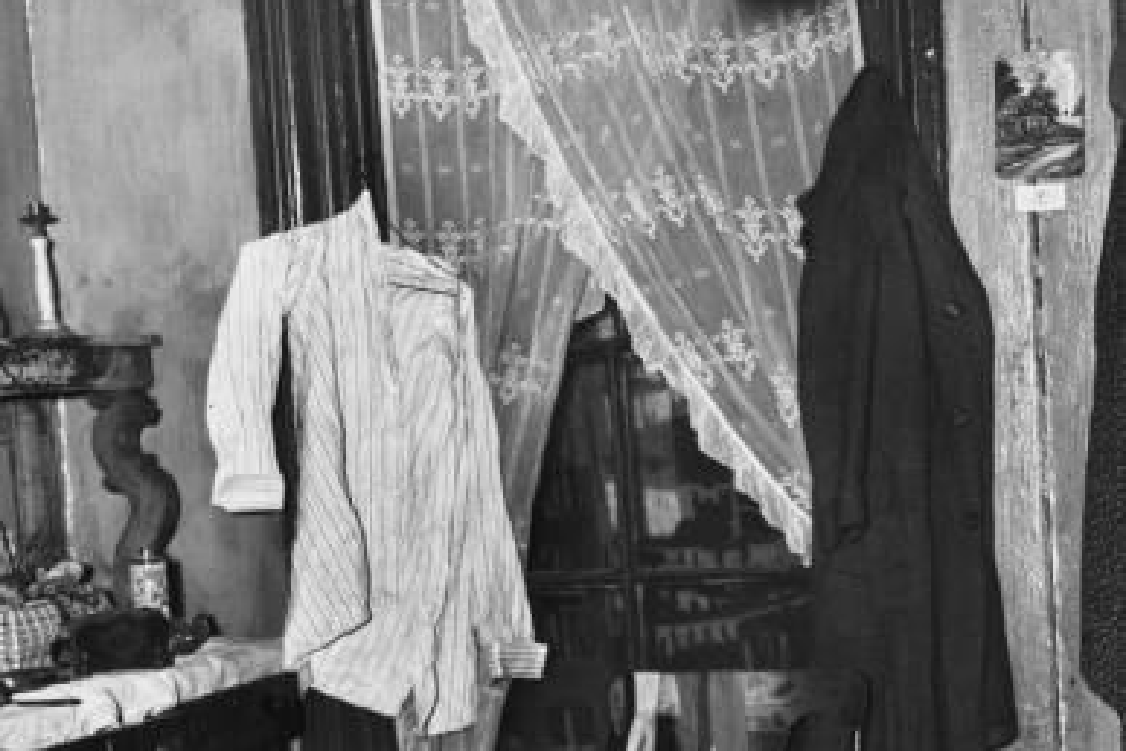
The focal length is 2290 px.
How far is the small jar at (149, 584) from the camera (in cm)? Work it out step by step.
Opposite edges: (149, 550), (149, 613)
True size ≈ 13.0 cm
Size in pixels = 613 - 550 = 63 px
Distance = focal length · true size / size in pixels = 2290 · 13.0 / 63 = 472.5 cm
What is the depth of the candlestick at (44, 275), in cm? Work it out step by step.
Opposite edges: (35, 199), (55, 334)
True size ≈ 28.3 cm
Size in pixels = √((55 - 35)² + (334 - 199)²) = 136 px
Distance = focal length · true size / size in pixels = 2290 · 28.3 / 136 = 476.5 cm
